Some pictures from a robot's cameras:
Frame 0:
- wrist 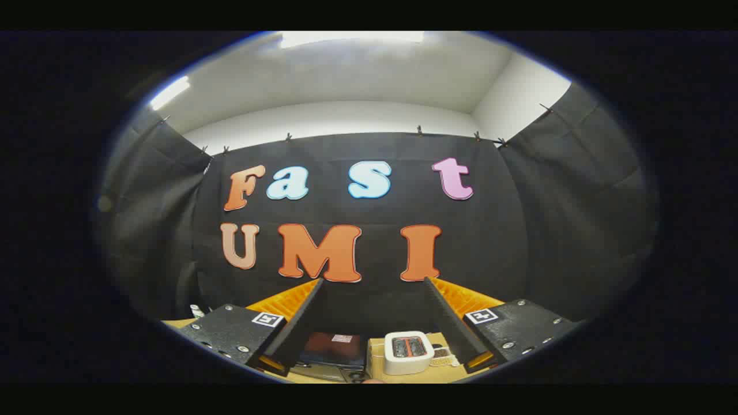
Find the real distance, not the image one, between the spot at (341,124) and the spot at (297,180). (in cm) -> 130.4 centimeters
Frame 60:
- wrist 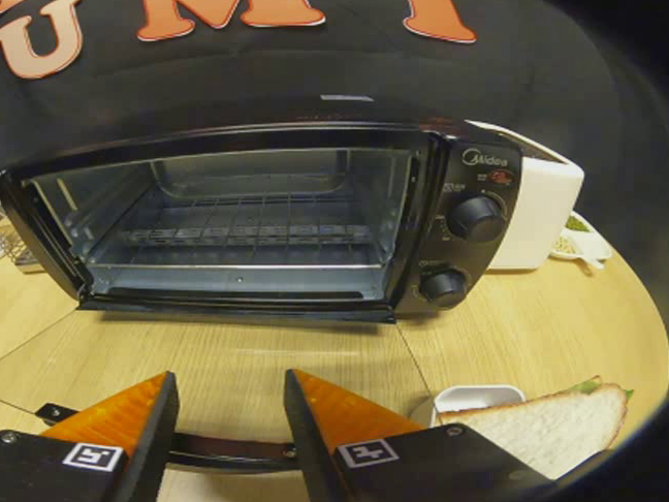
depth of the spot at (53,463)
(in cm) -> 4.4 centimeters
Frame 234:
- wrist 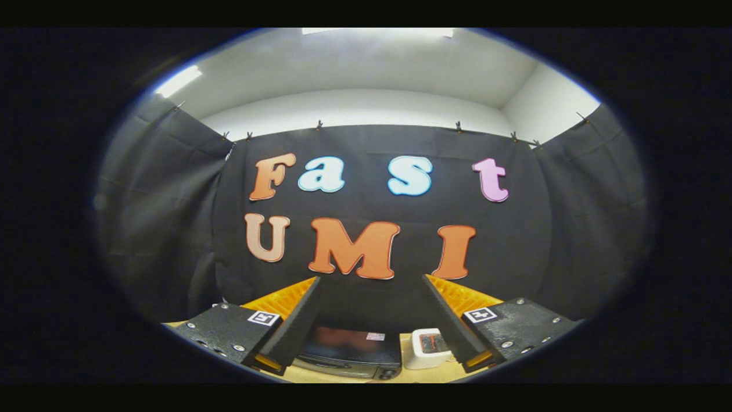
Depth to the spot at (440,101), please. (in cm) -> 180.3 centimeters
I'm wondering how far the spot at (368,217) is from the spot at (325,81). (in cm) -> 208.6 centimeters
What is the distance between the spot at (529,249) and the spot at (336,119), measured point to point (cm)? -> 206.6 centimeters
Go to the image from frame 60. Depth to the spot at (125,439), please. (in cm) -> 7.2 centimeters
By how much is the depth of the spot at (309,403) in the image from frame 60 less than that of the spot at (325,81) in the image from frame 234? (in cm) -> 167.6 centimeters
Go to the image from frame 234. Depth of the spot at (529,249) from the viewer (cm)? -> 71.8 centimeters
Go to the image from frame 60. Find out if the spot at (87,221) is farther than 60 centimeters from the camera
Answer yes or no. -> no
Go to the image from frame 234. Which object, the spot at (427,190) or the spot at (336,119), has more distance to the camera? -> the spot at (336,119)
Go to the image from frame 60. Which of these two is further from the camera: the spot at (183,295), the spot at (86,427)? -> the spot at (183,295)
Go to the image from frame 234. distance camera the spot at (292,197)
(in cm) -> 93.2 centimeters
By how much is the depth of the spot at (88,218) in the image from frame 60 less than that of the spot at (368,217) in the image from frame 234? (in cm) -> 59.5 centimeters
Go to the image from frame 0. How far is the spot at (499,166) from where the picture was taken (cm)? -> 97.2 centimeters
